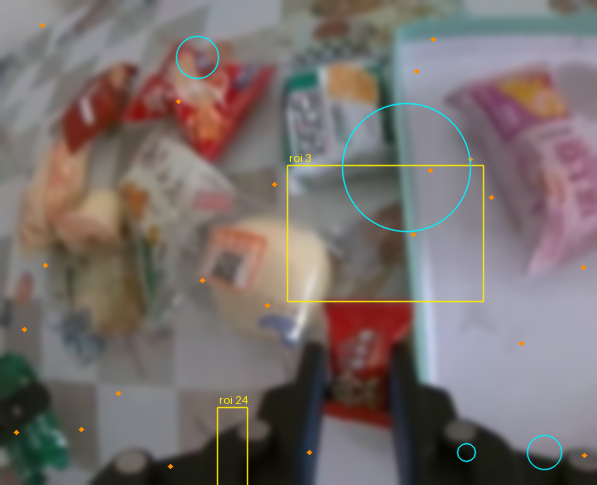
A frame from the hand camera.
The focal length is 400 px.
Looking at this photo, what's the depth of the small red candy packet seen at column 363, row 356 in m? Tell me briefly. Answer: It's roughly 0.113 meters from the lens.
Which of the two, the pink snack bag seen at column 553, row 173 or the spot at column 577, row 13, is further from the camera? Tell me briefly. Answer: Probably the spot at column 577, row 13.
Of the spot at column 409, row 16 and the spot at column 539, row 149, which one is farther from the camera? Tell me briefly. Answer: The spot at column 409, row 16 is deeper.
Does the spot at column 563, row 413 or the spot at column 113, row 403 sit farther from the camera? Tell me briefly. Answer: It's the spot at column 113, row 403.
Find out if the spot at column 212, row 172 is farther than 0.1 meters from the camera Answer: yes
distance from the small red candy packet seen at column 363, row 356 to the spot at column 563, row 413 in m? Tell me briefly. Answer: My estimate is 0.114 meters.
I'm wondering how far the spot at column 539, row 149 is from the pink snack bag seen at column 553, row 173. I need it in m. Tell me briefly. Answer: Somewhere around 0.012 meters.
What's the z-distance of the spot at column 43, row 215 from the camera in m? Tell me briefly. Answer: Roughly 0.241 meters.
